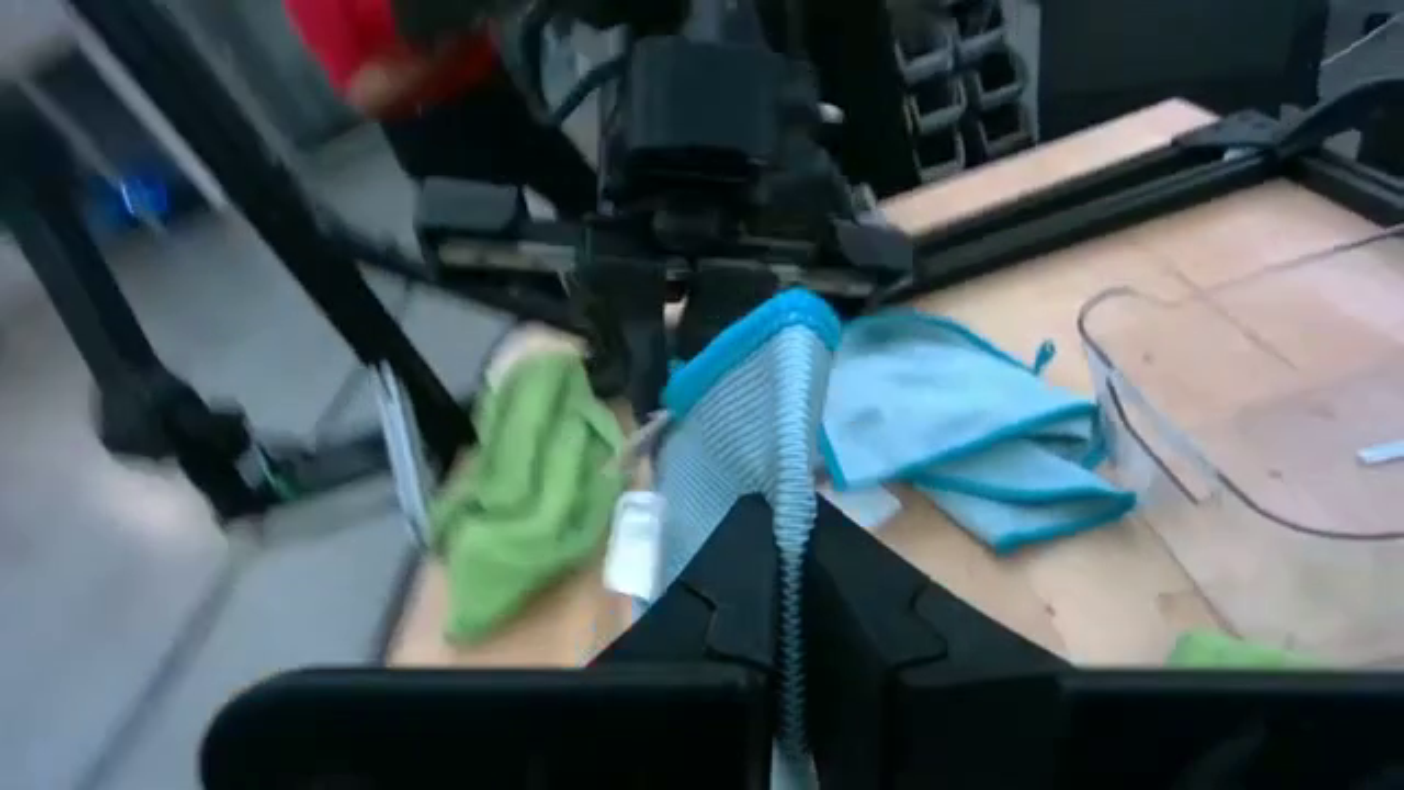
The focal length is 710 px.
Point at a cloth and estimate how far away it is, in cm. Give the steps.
Position in the image: (523, 503)
Edges: (462, 640), (585, 375)
Span in the image = sqrt((585 - 462)^2 + (640 - 375)^2) = 292 px
Physical span: about 23.5 cm
Depth = focal length * physical span / span in the image = 710 * 23.5 / 292 = 57.1 cm
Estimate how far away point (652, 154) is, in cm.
22.6
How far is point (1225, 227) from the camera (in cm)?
52.5
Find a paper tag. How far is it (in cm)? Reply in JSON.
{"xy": [869, 505], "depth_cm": 44.4}
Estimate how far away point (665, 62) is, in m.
0.21
